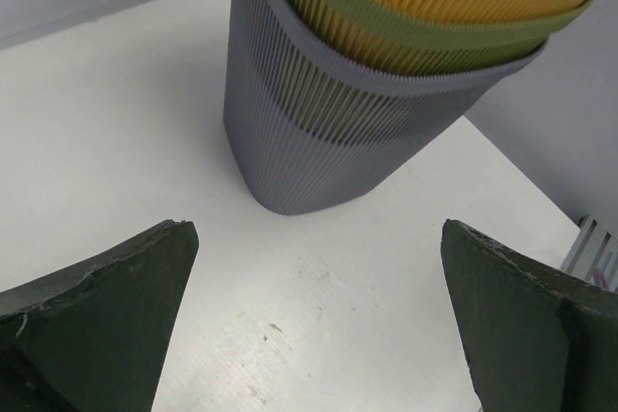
Query: how far till the fingertips are even with the grey basket at (330,131)
I need it in m. A rough figure will do.
Result: 0.19m
Query: If the gripper were to line up with the grey basket at (330,131), would it shift left or right?
Result: right
